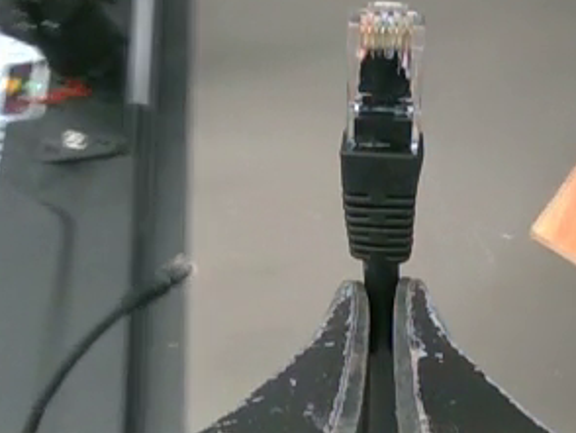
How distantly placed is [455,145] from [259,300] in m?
0.179

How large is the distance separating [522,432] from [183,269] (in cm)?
49.3

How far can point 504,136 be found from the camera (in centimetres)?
54.7

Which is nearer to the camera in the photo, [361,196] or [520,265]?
[361,196]

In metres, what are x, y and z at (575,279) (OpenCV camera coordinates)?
(0.190, 0.042, 0.490)

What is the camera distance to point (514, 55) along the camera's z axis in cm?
57.5

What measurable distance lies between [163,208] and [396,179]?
481mm

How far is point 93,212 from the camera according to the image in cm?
59.5

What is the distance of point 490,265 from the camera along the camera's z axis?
50.8 centimetres

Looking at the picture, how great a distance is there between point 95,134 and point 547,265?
356 mm

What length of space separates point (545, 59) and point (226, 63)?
10.08 inches

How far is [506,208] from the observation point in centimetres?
52.2

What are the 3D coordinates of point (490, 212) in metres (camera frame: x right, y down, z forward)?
(0.142, -0.003, 0.524)

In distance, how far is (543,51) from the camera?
570 millimetres

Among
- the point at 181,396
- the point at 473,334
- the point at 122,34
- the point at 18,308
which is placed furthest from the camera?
the point at 122,34

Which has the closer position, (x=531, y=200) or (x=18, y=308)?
(x=531, y=200)

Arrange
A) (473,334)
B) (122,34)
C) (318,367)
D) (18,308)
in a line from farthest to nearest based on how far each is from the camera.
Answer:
1. (122,34)
2. (18,308)
3. (473,334)
4. (318,367)

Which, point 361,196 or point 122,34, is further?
point 122,34

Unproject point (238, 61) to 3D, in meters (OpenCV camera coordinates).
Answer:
(-0.039, -0.126, 0.634)

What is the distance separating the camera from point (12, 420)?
1.760 ft

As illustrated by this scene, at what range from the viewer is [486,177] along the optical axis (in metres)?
0.536

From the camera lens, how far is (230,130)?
0.607 meters

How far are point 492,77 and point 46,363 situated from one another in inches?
14.90
